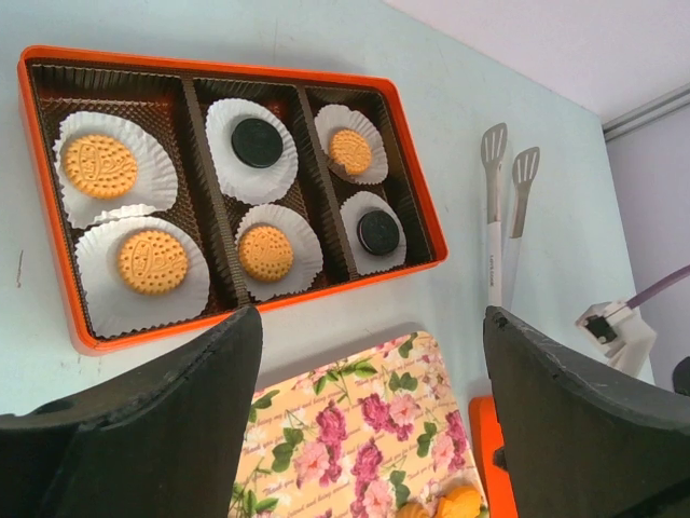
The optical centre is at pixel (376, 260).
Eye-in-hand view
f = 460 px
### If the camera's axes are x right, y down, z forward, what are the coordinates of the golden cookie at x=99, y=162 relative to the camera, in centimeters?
-20.3, -7.2, 33.8

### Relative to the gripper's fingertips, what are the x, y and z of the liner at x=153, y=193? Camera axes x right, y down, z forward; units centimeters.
-17.2, -7.0, 21.0

